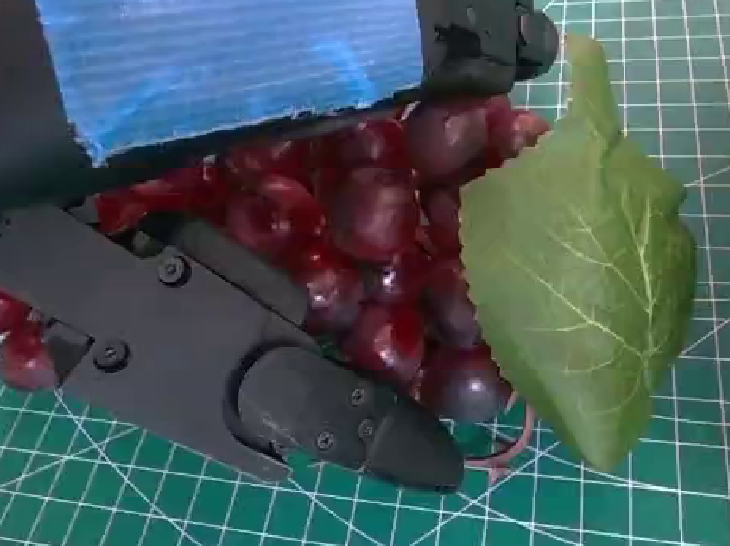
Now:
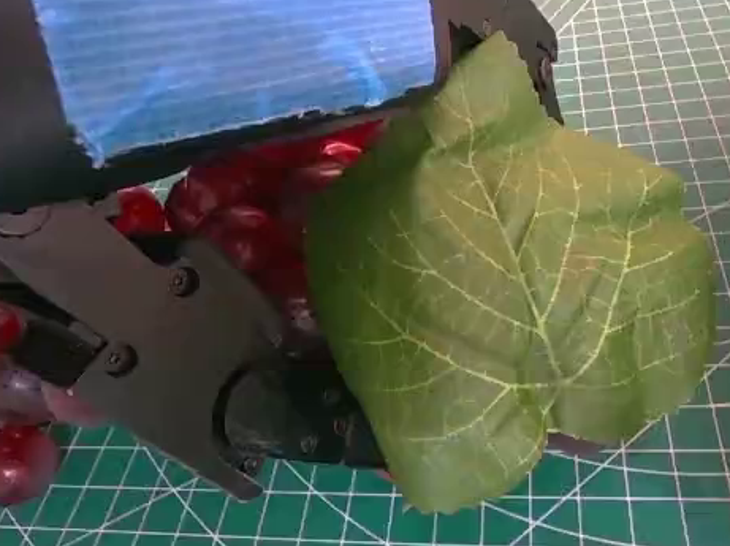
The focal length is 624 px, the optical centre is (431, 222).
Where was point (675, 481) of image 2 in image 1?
[674, 427]
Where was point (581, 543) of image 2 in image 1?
[582, 475]
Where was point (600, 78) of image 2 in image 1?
[645, 2]
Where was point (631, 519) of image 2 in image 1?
[629, 462]
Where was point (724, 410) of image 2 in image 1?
[729, 364]
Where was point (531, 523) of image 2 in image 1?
[538, 452]
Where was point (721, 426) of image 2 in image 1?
[723, 380]
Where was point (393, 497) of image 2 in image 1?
hidden
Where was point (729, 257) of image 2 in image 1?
out of view
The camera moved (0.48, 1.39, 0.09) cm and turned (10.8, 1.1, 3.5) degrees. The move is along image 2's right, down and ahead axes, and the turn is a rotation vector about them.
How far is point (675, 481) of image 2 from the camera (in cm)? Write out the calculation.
Match in image 1: (674, 427)
Lens distortion: small
With the camera's turn undone = (674, 427) rotated by (-10.8, -1.1, -3.5) degrees = (696, 549)
Parallax in y = 549 - 481 = 68 px
Pixels from centre = 549 - 222 = 327 px
Depth = (focal length * move down - pixels from centre * move ahead) / parallax = (624 * 1.39 - 327 * 0.09) / 68 = (867.36 - 29.43) / 68 = 837.93 / 68 = 12.3 cm
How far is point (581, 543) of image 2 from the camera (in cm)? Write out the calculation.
Match in image 1: (582, 475)
Lens distortion: small
With the camera's turn undone = (582, 475) rotated by (-10.8, -1.1, -3.5) degrees = (604, 613)
Parallax in y = 613 - 543 = 70 px
Pixels from centre = 613 - 222 = 391 px
Depth = (focal length * move down - pixels from centre * move ahead) / parallax = (624 * 1.39 - 391 * 0.09) / 70 = (867.36 - 35.19) / 70 = 832.17 / 70 = 11.9 cm
